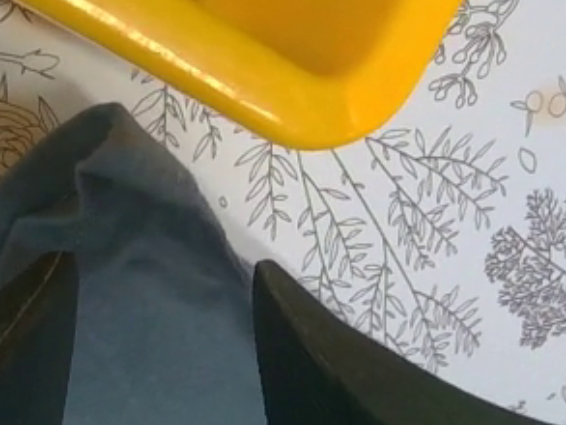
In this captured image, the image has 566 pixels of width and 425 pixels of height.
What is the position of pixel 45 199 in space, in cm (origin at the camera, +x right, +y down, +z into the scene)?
(-5.2, -0.3, 16.2)

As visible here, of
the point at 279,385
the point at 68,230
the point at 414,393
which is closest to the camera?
the point at 414,393

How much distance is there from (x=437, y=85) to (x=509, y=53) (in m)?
0.024

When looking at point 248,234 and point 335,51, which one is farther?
point 248,234

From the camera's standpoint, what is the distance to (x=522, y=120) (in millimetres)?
223

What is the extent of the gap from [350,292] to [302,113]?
104 mm

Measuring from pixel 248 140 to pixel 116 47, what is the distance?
84 millimetres

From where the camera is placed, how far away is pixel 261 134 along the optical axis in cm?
11.6

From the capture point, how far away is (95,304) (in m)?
0.174

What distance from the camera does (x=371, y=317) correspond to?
0.218m

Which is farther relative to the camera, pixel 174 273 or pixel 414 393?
pixel 174 273

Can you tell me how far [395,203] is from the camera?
21.0cm

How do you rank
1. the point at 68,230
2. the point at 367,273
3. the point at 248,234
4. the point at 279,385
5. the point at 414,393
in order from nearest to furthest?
the point at 414,393 < the point at 279,385 < the point at 68,230 < the point at 248,234 < the point at 367,273

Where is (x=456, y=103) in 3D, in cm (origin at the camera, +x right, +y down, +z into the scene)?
(4.6, -2.9, 21.0)

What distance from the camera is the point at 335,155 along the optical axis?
19.7cm

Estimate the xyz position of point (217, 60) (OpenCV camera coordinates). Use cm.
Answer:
(-0.9, -2.1, 10.6)

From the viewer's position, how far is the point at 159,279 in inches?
7.04

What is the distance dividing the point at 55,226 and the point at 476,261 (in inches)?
4.93

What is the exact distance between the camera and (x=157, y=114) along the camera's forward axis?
0.171m

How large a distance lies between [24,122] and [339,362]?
9.6 centimetres

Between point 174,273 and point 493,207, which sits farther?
point 493,207

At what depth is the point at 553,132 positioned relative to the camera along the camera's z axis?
9.04 inches

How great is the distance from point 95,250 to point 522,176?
127 mm
